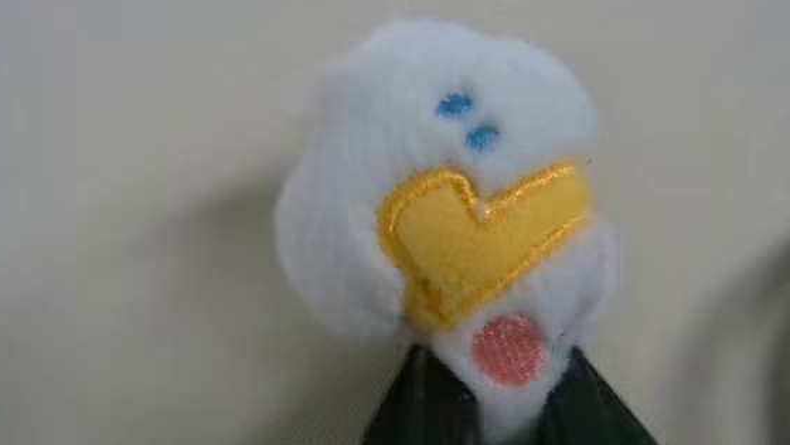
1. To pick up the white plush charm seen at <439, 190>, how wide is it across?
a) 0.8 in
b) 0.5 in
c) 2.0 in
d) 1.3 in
c
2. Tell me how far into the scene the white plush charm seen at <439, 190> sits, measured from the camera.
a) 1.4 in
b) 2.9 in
b
